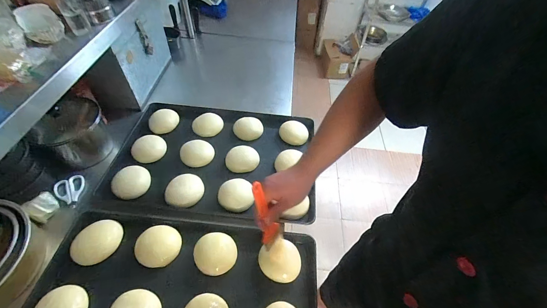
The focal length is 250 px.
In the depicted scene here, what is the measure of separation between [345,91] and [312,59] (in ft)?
6.596

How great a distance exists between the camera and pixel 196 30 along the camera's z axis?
1263 millimetres

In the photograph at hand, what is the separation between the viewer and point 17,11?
0.608 meters

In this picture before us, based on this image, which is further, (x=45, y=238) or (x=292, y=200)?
(x=45, y=238)

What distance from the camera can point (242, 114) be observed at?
0.872 metres

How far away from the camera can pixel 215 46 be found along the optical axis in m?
1.197

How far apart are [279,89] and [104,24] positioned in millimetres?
685

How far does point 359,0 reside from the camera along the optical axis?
6.817 feet

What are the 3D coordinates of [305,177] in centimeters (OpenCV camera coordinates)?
(6.3, 4.5, 48.7)

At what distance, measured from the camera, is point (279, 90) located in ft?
3.749

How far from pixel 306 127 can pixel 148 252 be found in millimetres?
578

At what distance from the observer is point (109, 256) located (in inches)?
23.36

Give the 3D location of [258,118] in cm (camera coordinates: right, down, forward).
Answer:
(-5.1, -12.3, 86.6)

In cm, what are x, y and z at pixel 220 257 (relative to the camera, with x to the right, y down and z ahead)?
(-12.4, 24.3, 58.6)

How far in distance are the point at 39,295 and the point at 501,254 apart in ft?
2.507

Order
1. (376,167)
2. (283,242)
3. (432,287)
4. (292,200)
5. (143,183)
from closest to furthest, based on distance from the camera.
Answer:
1. (432,287)
2. (292,200)
3. (283,242)
4. (143,183)
5. (376,167)

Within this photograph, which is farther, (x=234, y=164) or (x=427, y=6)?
(x=427, y=6)

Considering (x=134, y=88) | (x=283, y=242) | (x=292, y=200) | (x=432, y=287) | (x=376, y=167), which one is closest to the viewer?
(x=432, y=287)

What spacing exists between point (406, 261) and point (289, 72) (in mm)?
982

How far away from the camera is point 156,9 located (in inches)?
41.63

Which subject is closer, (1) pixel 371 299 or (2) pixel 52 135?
(1) pixel 371 299

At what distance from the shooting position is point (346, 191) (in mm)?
1593

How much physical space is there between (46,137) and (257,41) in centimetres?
91.8
